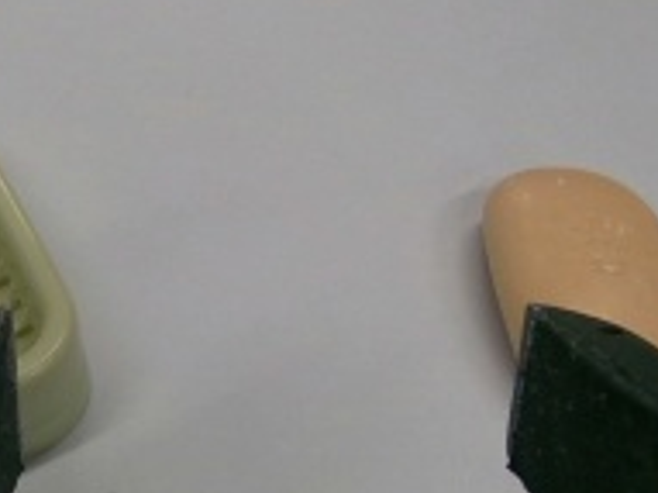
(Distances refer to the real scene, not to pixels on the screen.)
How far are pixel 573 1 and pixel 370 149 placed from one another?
0.503ft

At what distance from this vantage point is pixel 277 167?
0.271 meters

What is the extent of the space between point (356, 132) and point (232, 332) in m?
0.106

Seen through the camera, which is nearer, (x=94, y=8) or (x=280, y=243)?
(x=280, y=243)

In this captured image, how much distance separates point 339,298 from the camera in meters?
0.236

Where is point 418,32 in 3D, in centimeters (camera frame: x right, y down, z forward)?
(3.6, -9.1, 34.2)

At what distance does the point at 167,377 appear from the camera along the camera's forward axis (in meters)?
0.205

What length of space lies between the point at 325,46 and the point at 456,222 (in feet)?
0.344

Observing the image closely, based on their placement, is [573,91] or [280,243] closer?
[280,243]

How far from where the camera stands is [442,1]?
0.362m

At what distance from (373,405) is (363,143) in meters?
0.112

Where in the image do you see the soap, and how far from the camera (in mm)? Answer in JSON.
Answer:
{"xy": [601, 260], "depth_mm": 231}

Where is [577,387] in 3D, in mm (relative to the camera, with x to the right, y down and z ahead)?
(28, 17, 92)

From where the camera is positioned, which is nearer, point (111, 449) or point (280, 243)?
point (111, 449)

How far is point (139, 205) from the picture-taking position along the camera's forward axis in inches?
9.72

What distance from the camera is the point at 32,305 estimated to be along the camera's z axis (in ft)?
0.595

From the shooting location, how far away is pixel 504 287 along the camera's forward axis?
0.759 ft

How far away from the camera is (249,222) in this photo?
9.86 inches
